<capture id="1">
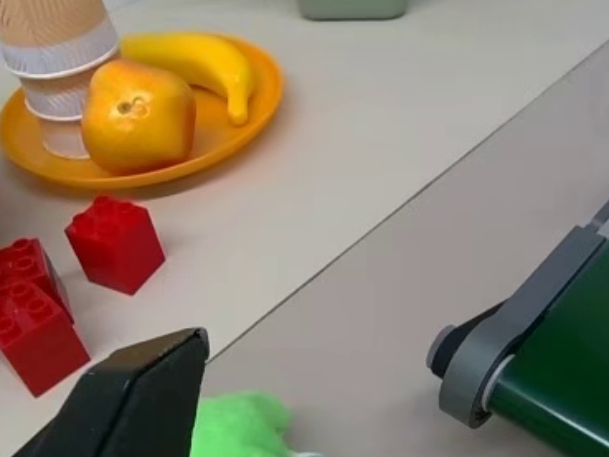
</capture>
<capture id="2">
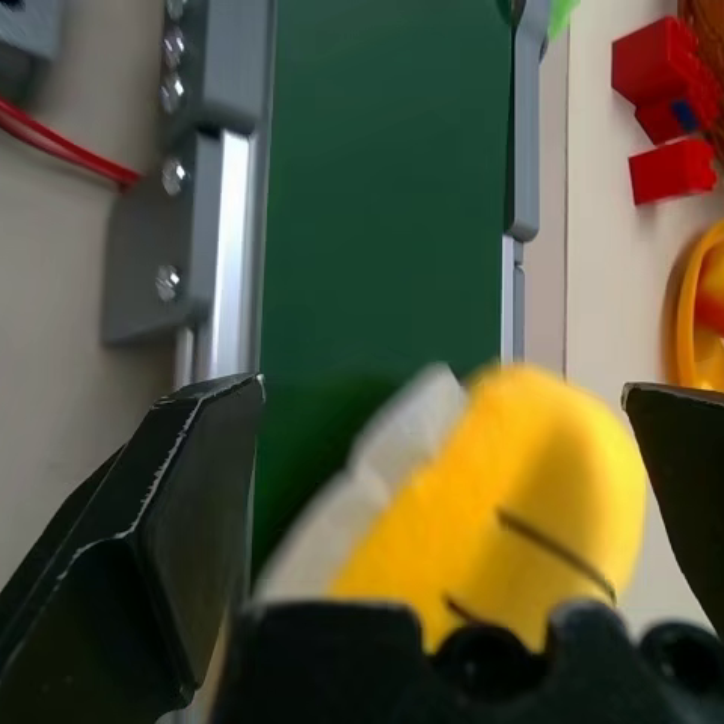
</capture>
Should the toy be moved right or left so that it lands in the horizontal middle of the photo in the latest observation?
left
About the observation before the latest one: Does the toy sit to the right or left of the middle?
left
